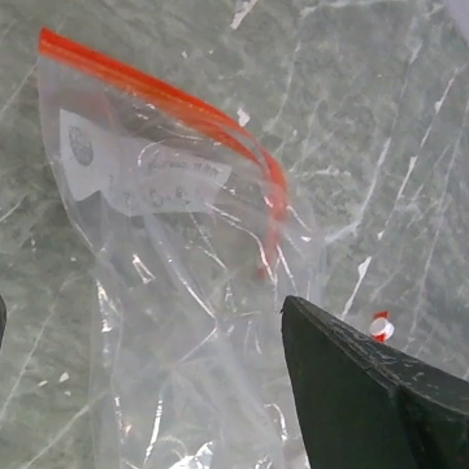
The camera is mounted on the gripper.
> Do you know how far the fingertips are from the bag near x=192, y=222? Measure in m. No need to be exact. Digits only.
0.20
